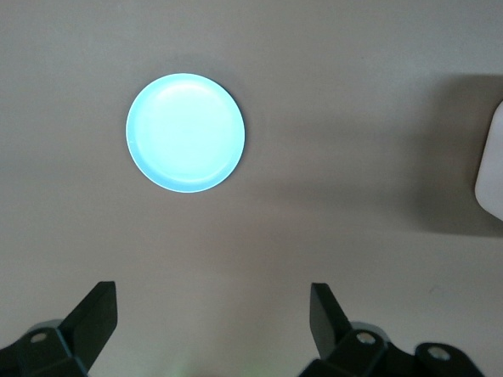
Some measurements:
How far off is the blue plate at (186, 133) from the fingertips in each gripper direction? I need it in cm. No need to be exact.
Looks like 6 centimeters left, 10 centimeters up and 37 centimeters forward.

